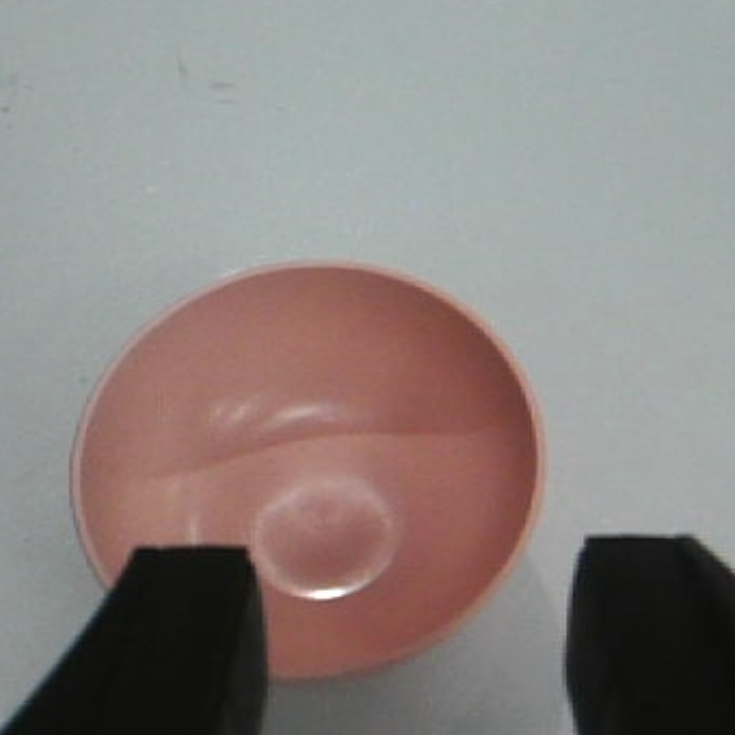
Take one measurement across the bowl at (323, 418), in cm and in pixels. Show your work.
Real size: about 13.4 cm
Opposite edges: (118, 353), (511, 567)
Size in pixels = sqrt((511 - 118)^2 + (567 - 353)^2) = 447 px
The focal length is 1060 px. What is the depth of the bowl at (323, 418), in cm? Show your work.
Distance = focal length * real size / size in pixels = 1060 * 13.4 / 447 = 31.8 cm
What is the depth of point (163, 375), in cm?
33.2
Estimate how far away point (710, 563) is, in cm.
10.8
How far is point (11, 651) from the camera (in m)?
0.334
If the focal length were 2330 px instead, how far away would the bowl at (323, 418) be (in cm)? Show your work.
Distance = focal length * real size / size in pixels = 2330 * 13.4 / 447 = 69.8 cm
